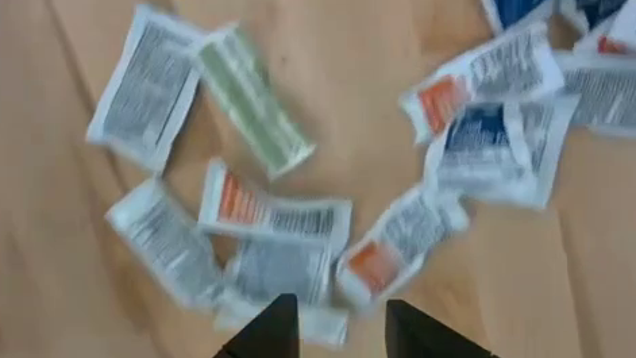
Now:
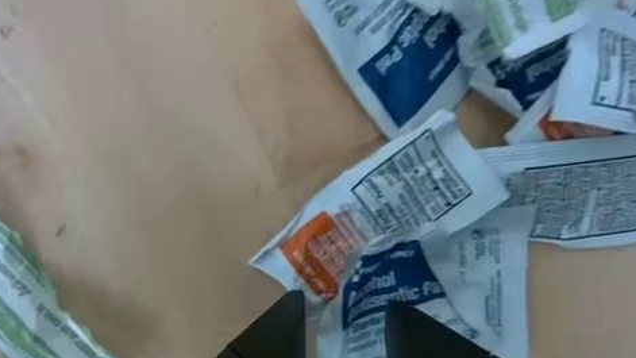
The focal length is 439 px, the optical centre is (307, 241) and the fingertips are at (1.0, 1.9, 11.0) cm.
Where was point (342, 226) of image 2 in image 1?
[458, 86]
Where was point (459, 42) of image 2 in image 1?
out of view
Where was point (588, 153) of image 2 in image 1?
[624, 66]
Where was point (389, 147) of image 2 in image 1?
[498, 40]
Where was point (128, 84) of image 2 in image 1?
out of view
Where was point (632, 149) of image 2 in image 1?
out of view
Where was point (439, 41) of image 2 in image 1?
out of view
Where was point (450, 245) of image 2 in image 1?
[520, 113]
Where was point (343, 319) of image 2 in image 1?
[445, 144]
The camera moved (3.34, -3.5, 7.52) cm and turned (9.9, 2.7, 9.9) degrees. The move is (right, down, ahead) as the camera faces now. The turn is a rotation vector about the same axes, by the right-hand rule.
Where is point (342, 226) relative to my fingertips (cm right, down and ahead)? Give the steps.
In image 1: (458, 86)
Lens distortion: small
Without the rotation = (458, 86) rotated by (-9.9, -2.7, -9.9) degrees = (408, 148)
Shift in y = 148 - 226 = -78 px
Pixels from centre = 148 - 241 = -93 px
Depth = (focal length * move down - pixels from centre * move ahead) / shift = (439 * (-3.5) - (-93) * 7.52) / (-78) = (-1536.5 - (-699.36)) / (-78) = -837.14 / (-78) = 10.7 cm
Right of the camera = (x - centre x) * depth / focal length = (342 - 307) * 10.7 / 439 = 0.9 cm
Down from the camera = (y - centre y) * depth / focal length = (226 - 241) * 10.7 / 439 = -0.4 cm
Offset = (right, down, depth) - fingertips = (0.9, -0.4, 10.7) - (1.0, 1.9, 11.0) = (-0.1, -2.3, -0.3) cm
If I closed now, would that point be between the fingertips? no
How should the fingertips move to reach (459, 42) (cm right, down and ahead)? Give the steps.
In image 1: out of view, so can't triangulate
Depth by eye ~ 10.6 cm
Right of the camera = (x - centre x) * depth / focal length = (459 - 307) * 10.6 / 439 = 3.7 cm
Down from the camera = (y - centre y) * depth / focal length = (42 - 241) * 10.6 / 439 = -4.8 cm
Offset = (right, down, depth) - fingertips = (3.7, -4.8, 10.6) - (1.0, 1.9, 11.0) = (2.7, -6.7, -0.4) cm
If I closed now, would that point be between the fingertips? no
